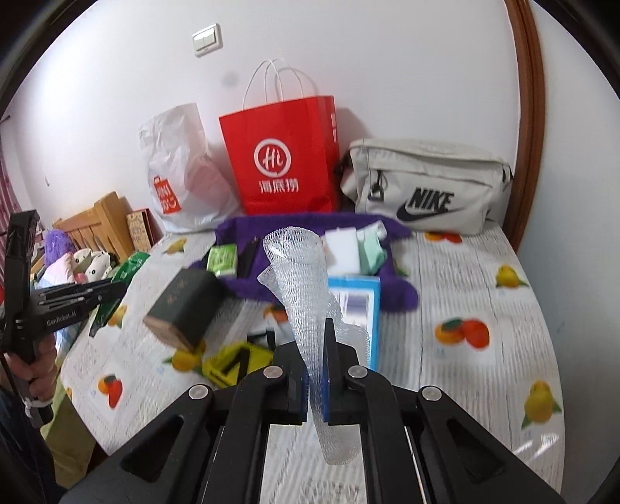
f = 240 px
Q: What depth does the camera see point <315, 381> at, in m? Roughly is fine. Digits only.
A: 0.09
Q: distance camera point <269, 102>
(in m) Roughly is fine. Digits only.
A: 0.49
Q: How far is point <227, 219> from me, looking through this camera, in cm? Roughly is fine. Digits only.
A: 56
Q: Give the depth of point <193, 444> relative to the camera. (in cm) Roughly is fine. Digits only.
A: 4
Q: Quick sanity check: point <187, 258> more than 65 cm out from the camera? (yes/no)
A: No.
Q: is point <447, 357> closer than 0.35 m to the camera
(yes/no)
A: Yes.
